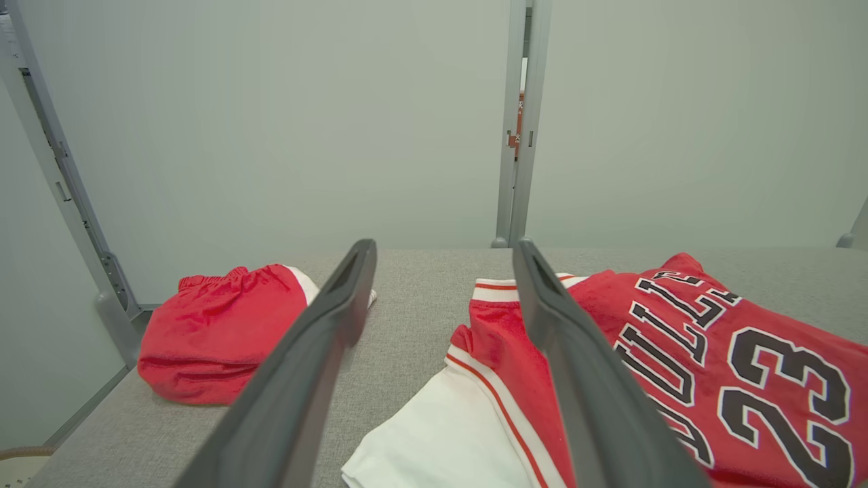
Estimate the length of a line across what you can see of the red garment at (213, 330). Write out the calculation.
Real span ≈ 15.7 cm
Edges: (162, 396), (263, 267)
Span in the image = √((263 − 162)² + (396 − 267)²) = 164 px
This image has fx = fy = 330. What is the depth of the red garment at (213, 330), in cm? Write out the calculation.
Distance = focal length × real span ÷ span in the image = 330 × 15.7 ÷ 164 = 31.6 cm
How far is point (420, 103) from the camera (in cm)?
69.3
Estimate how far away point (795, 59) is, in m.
0.660
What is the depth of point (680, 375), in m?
0.222
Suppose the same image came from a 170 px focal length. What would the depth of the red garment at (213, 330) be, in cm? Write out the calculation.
Distance = focal length × real span ÷ span in the image = 170 × 15.7 ÷ 164 = 16.3 cm
